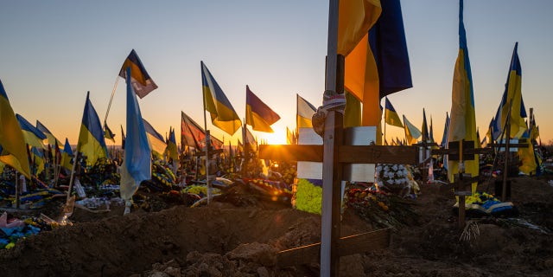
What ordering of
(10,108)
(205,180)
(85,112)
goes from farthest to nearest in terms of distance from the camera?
(205,180) > (85,112) > (10,108)

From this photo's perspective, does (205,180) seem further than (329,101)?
Yes

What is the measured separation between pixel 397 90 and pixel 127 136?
6773 millimetres

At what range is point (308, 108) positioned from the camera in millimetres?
16062

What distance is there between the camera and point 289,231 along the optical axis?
629 centimetres

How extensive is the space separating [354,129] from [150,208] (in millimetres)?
10271

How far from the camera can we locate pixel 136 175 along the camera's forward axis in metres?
8.60

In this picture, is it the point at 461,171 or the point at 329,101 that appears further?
the point at 461,171

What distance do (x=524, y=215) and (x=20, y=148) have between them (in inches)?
507

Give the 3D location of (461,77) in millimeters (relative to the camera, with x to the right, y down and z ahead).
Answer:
(4221, -1387, 8289)

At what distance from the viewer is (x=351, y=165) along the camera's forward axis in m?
3.09

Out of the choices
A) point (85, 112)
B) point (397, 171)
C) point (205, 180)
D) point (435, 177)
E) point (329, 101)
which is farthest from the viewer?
point (435, 177)

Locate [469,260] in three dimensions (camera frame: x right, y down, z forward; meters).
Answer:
(3.66, 2.30, 6.89)

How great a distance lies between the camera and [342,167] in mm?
3127

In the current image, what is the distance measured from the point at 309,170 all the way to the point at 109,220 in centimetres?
429

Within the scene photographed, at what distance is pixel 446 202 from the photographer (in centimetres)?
1402

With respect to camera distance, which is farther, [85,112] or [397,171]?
[397,171]

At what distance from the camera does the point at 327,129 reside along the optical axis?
3.11m

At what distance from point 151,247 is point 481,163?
960 inches

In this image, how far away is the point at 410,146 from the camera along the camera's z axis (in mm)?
2768

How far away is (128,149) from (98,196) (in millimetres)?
7266

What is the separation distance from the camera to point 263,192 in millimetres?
11305

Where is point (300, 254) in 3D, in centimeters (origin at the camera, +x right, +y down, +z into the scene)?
(21, 102, 321)
